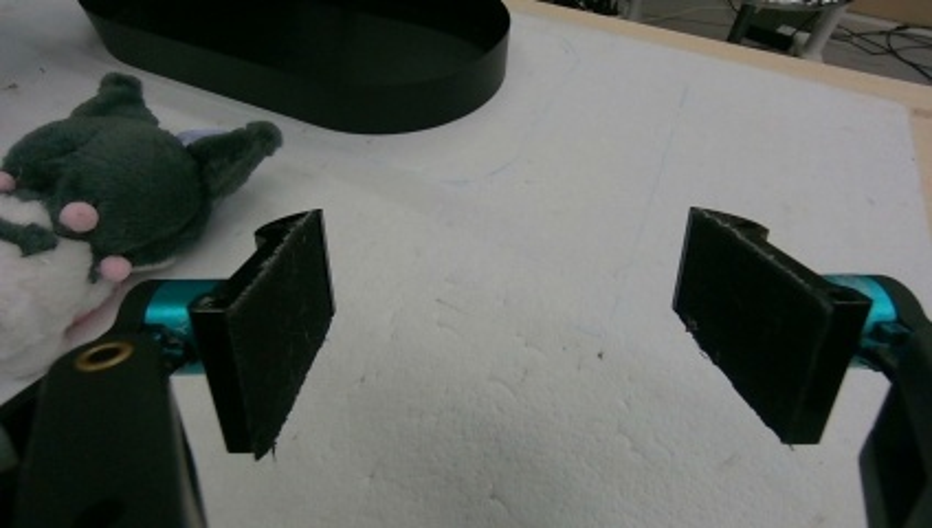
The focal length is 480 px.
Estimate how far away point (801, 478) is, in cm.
14.7
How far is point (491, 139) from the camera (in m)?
0.257
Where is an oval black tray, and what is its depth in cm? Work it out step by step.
Pixel: (368, 67)
Endpoints: (139, 67), (504, 67)
Span in pixels = 504 - 139 = 365 px
Actual span ≈ 22.6 cm
Distance from the camera = focal length * actual span / span in pixels = 480 * 22.6 / 365 = 29.7 cm
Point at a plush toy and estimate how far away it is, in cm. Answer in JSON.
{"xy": [111, 185], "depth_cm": 16.3}
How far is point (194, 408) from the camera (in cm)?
15.9
